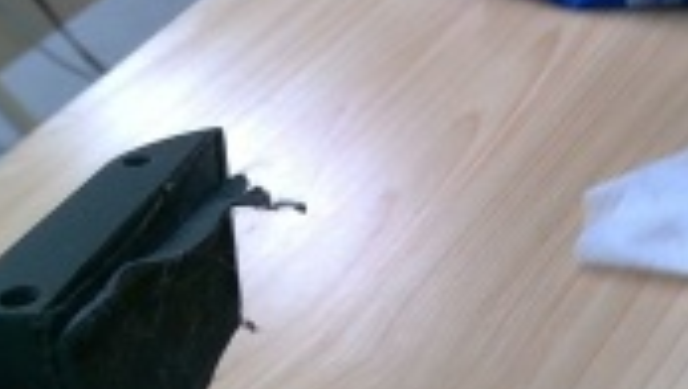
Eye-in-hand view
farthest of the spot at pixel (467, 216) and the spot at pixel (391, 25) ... The spot at pixel (391, 25)
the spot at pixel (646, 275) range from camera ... 0.225 m
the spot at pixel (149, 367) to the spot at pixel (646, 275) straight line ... 0.174 m
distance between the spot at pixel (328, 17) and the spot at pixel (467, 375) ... 0.231 m
